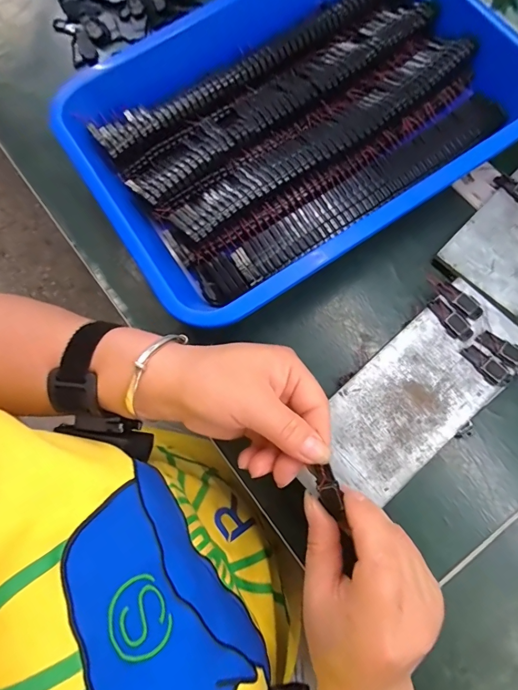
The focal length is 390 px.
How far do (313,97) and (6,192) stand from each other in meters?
1.401

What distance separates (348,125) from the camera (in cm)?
32.4

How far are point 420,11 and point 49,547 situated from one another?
0.488 meters

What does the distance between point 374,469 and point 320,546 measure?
0.073 m

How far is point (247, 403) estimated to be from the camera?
21.4cm

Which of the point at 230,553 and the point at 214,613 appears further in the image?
the point at 230,553

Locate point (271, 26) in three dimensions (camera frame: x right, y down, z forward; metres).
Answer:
(0.014, -0.303, 0.383)

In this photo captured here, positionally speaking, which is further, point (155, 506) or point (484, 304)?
point (484, 304)

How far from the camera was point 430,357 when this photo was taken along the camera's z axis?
0.914 feet

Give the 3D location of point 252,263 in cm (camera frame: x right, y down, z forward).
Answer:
(-0.4, -6.5, 31.8)

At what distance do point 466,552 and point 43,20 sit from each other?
650 mm

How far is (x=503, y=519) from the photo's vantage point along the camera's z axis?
256 millimetres

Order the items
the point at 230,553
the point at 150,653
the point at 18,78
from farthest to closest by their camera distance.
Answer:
1. the point at 18,78
2. the point at 230,553
3. the point at 150,653

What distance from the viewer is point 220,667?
20.6 cm

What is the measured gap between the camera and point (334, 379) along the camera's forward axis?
291 millimetres

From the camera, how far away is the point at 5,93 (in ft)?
1.455

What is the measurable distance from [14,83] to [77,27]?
8.8 cm

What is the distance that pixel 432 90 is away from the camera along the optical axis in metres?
0.328

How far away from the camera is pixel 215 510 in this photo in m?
0.319

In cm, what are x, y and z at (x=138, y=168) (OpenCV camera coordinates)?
(-10.5, -15.4, 35.7)

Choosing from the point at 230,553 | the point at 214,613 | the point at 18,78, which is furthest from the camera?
the point at 18,78

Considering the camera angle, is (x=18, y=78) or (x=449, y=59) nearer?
(x=449, y=59)

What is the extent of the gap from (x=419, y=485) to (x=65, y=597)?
0.740 ft
